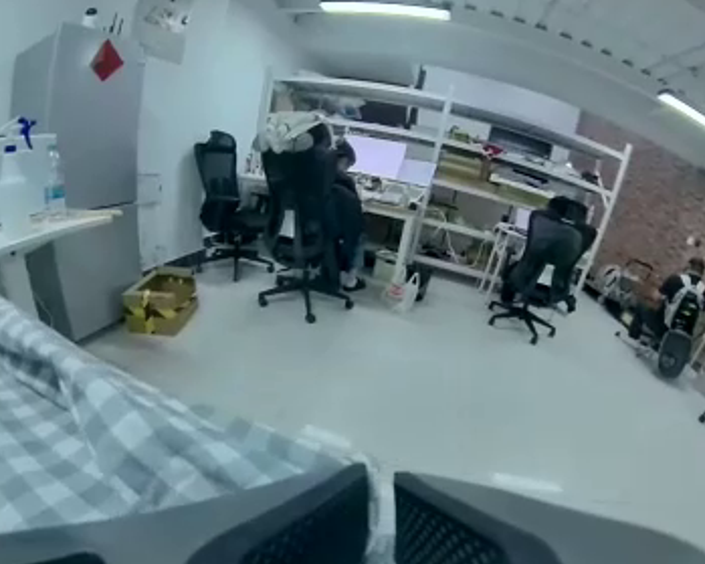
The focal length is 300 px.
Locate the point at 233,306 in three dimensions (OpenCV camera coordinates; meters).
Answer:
(-0.798, 0.149, 1.971)

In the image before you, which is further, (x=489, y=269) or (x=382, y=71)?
(x=382, y=71)

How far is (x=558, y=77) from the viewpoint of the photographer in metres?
2.662

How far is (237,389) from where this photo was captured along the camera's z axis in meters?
1.273

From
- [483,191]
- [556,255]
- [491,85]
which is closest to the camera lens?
[556,255]

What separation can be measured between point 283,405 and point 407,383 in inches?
25.08

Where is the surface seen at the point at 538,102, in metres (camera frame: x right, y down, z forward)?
(3.306, -3.445, 4.680)

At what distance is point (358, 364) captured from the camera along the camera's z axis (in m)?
1.570

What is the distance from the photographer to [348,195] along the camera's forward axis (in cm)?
170.3

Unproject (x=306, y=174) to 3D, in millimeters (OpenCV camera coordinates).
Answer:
(-257, -589, 1648)

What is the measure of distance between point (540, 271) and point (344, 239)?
4.741 feet

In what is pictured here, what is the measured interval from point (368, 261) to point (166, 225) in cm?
182.5

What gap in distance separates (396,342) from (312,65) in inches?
160.57

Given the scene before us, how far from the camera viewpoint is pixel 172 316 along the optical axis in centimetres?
151.2

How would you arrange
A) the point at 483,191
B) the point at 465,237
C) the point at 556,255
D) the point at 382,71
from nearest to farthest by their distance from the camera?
the point at 556,255
the point at 483,191
the point at 465,237
the point at 382,71

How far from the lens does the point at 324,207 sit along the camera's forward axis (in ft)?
5.550

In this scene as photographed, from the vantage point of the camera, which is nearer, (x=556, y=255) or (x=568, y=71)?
(x=556, y=255)

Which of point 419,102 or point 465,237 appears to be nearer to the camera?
point 419,102

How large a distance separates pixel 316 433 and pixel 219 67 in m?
2.749

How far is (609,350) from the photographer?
7.218 feet

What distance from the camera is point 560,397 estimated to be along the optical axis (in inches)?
58.63

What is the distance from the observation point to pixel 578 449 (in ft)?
3.621

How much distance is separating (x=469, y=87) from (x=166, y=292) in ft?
18.596
